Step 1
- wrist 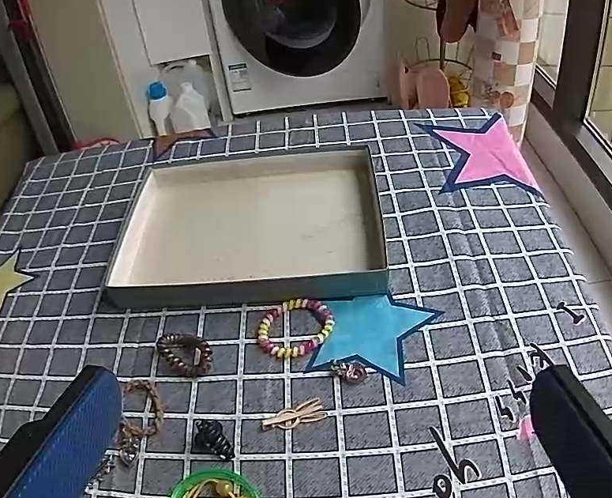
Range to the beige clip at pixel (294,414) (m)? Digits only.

0.390

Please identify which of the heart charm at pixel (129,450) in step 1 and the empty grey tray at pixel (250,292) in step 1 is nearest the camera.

heart charm

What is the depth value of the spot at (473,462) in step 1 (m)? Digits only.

0.340

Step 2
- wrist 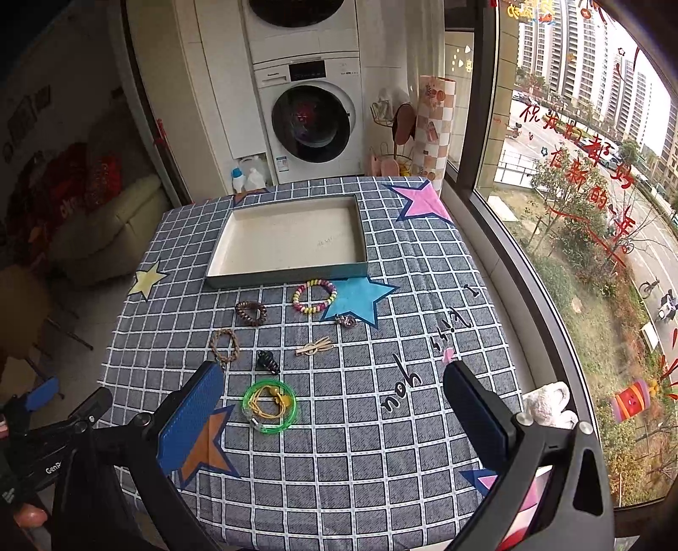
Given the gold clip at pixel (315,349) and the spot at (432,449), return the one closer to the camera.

spot at (432,449)

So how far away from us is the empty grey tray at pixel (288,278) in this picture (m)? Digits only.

0.434

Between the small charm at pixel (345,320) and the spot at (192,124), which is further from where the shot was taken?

spot at (192,124)

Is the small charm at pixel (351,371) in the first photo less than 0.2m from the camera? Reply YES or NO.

NO

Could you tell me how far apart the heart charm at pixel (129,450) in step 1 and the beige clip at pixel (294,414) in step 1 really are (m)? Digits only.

0.148

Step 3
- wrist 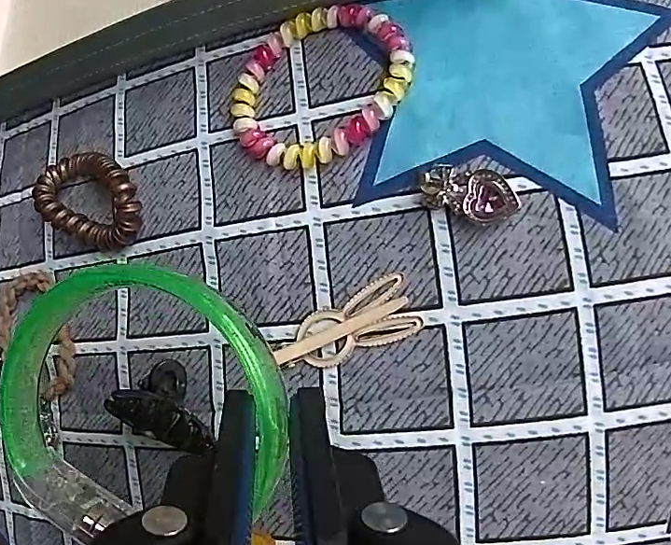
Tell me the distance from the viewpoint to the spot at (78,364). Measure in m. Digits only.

0.223

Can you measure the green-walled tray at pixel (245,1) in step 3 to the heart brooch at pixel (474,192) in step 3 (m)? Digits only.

0.110

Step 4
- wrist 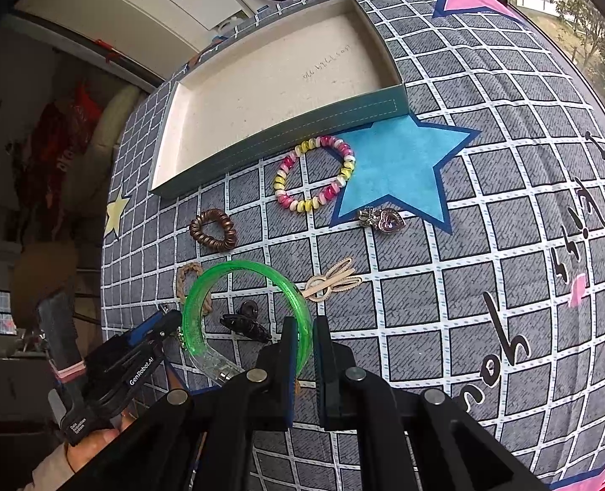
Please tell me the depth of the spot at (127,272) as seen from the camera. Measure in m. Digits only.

0.329

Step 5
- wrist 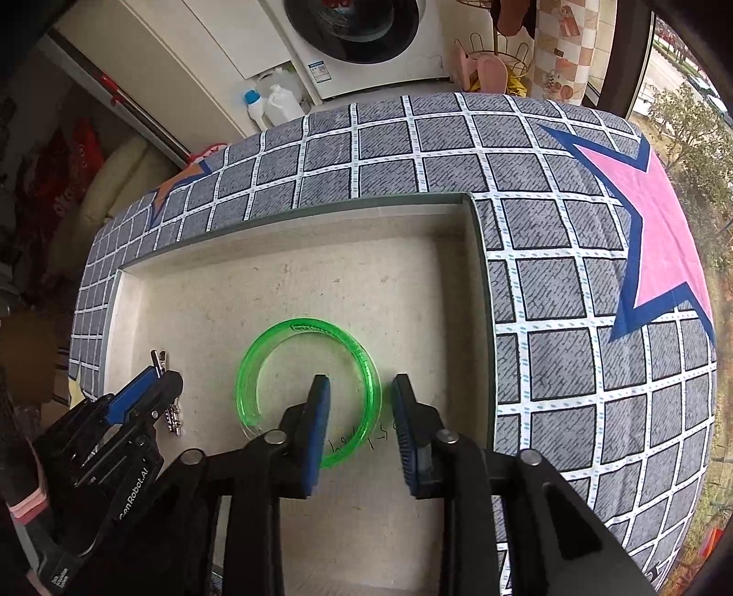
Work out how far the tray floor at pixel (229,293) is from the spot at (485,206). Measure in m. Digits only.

0.167

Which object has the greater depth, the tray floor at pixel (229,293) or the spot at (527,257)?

tray floor at pixel (229,293)

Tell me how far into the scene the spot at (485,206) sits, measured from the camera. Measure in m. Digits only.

0.140

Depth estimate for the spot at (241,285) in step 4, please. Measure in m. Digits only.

0.218

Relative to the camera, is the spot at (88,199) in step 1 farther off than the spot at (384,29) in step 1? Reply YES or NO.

NO

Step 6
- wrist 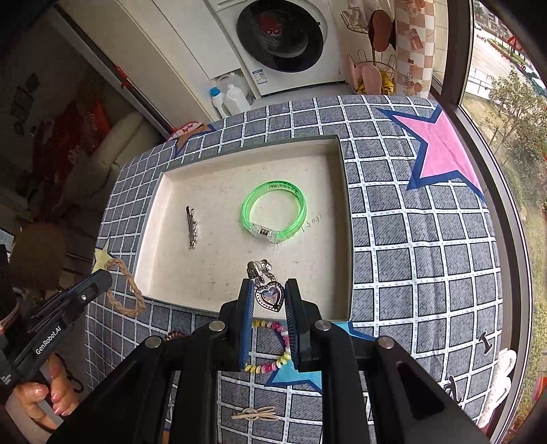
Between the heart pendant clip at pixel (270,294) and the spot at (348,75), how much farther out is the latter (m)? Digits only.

0.808

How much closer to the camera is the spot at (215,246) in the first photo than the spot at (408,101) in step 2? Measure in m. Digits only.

0.566

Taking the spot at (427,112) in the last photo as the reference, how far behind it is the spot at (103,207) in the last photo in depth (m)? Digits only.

0.951

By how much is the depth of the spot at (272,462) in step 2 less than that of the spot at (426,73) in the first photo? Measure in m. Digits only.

1.152

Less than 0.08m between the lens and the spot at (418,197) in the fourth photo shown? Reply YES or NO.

NO

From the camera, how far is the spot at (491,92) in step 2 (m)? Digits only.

0.751

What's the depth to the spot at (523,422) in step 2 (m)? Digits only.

0.061

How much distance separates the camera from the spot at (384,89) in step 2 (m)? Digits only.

1.087

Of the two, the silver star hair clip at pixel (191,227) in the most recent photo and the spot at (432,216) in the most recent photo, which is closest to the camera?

spot at (432,216) in the most recent photo

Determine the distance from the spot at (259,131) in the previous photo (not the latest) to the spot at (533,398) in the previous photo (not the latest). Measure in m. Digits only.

1.278

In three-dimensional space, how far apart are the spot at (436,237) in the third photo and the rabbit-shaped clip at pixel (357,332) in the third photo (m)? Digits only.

0.040

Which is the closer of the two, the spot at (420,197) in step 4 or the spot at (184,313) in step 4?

spot at (184,313) in step 4

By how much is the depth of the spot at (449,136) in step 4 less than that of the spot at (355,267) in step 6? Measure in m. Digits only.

0.041

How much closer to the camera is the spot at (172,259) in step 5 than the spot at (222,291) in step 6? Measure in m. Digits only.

0.060

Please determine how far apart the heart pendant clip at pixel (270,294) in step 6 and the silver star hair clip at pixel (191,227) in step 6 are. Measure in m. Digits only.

0.192

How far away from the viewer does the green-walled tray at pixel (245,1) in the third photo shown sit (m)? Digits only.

0.197

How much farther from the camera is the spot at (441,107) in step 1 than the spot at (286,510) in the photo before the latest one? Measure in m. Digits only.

1.350

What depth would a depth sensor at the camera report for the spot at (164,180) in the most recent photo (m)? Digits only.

0.324

